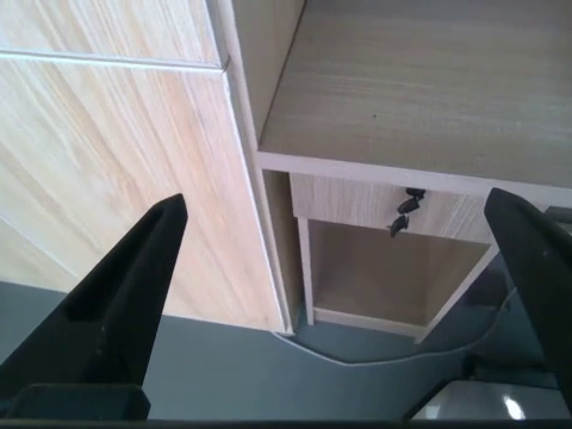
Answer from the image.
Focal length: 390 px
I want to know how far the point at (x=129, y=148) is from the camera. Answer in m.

The estimated depth of the point at (x=129, y=148) from the camera is 0.410 meters.

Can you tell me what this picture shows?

A gripper's two black fingers frame a view of light wood-grain office furniture, including a desk surface and a small drawer with a key in its lock, above a grey floor.

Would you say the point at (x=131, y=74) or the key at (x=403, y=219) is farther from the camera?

When the point at (x=131, y=74) and the key at (x=403, y=219) are compared by camera distance, the farther is the key at (x=403, y=219).

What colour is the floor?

Bluish grey

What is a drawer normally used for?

It is used for storing things out of sight.

